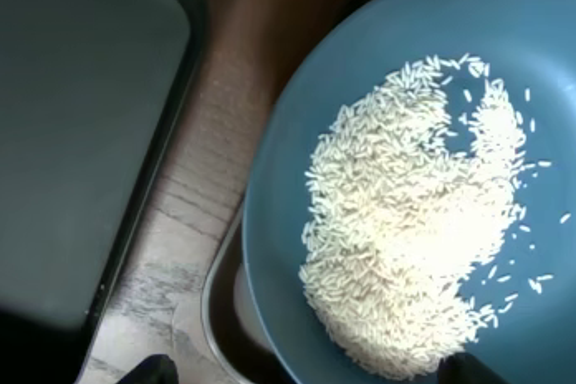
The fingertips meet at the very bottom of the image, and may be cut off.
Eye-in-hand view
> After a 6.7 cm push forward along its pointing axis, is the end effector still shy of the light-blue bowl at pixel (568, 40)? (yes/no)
yes
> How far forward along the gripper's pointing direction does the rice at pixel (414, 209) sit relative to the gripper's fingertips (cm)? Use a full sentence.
Ignoring sideways offset, the rice at pixel (414, 209) is ahead of the fingertips along the tool axis by 15.0 cm.
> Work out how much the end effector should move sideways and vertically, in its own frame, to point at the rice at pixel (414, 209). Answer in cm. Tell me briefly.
It's 4.9 cm right and 4.5 cm down.
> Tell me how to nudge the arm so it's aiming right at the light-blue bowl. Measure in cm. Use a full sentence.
You point straight at the light-blue bowl after moving 11.1 cm right and 2.9 cm up.
